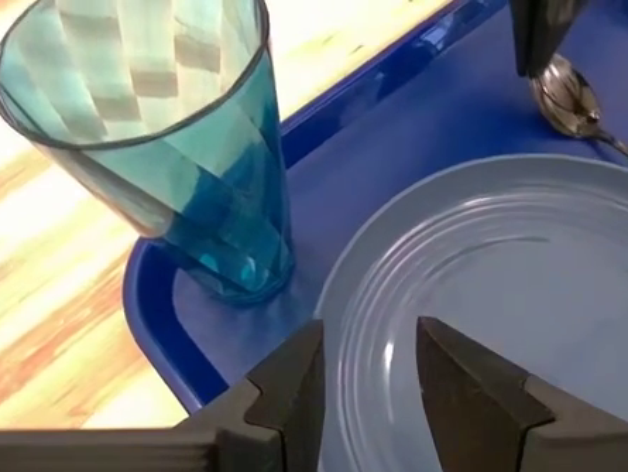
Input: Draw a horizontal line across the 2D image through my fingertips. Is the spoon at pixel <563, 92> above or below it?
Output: Above.
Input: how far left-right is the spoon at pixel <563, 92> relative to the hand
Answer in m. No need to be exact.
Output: 0.15 m right.
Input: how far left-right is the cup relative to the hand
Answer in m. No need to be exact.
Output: 0.09 m left.
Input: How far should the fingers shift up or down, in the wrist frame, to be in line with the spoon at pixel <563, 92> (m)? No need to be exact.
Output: 0.06 m up.
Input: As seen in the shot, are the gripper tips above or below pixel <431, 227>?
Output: Below.
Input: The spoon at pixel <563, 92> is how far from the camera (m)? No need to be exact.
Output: Roughly 0.31 m.
